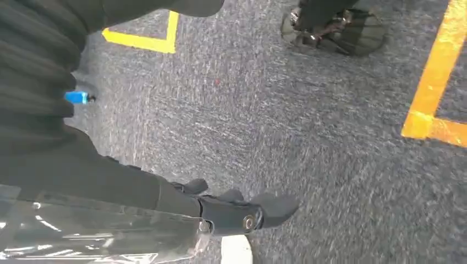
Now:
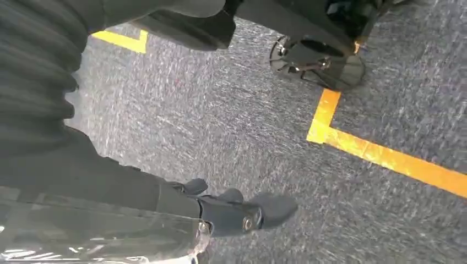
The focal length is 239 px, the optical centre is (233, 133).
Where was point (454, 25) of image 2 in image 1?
out of view
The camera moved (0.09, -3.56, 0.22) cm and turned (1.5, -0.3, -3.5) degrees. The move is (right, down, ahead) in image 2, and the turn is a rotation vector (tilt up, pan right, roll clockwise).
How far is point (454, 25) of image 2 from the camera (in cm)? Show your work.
Match in image 1: out of view, so can't triangulate
Depth by eye ~ 48.7 cm
